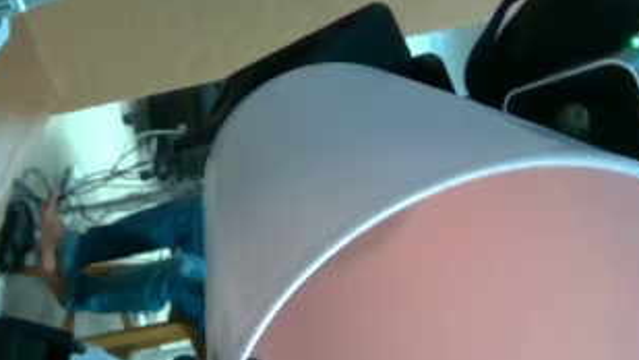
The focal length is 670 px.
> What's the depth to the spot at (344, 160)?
97 mm
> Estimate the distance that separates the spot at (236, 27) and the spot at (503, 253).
767 mm
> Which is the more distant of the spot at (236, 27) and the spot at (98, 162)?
The spot at (98, 162)
